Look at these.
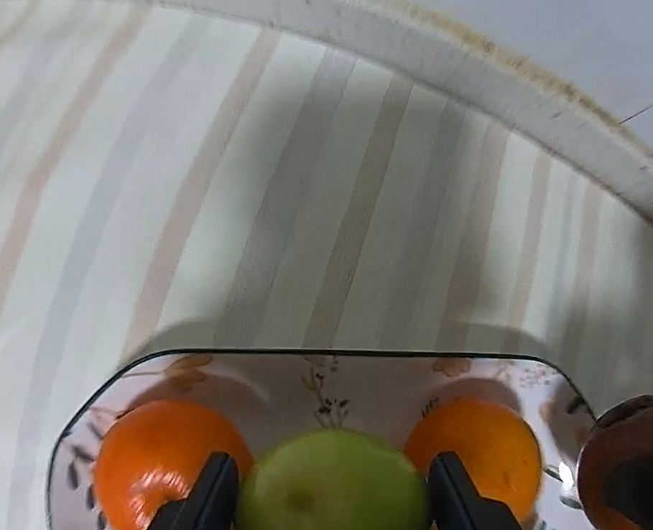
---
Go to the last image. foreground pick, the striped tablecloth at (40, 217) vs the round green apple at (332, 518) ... The round green apple
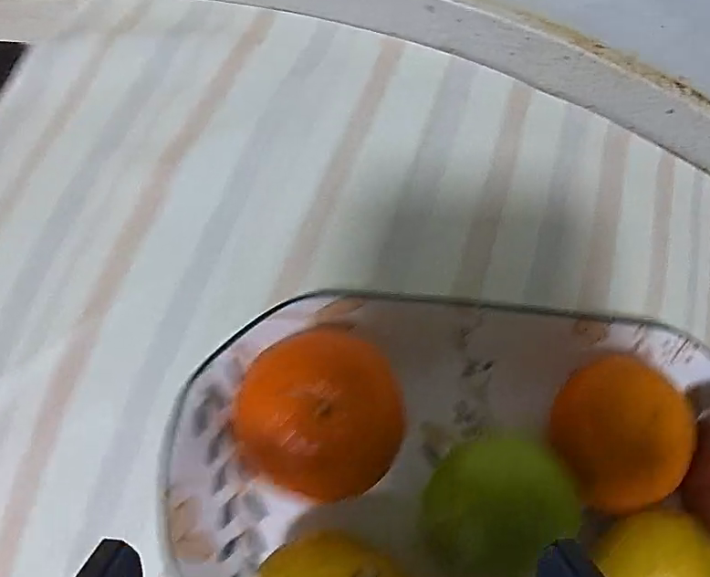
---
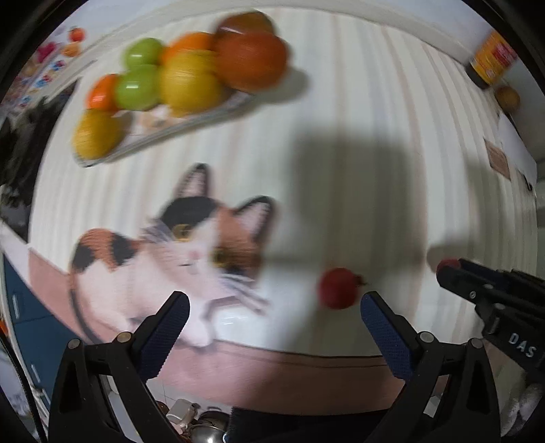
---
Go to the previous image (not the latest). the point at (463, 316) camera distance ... 22.9 centimeters
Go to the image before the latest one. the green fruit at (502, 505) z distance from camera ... 17.1 centimeters
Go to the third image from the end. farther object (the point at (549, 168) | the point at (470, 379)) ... The point at (549, 168)
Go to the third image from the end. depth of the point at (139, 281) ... 18.7 centimeters
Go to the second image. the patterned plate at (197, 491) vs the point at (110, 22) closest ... The patterned plate at (197, 491)
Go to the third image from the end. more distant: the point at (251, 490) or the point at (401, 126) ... The point at (401, 126)
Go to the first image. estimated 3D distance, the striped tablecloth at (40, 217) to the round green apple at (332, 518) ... 19.2 centimeters
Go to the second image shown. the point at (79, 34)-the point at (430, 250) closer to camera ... The point at (430, 250)
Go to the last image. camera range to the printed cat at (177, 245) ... 18.8 centimeters
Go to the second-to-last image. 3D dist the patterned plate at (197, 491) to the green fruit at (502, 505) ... 11.4 centimeters
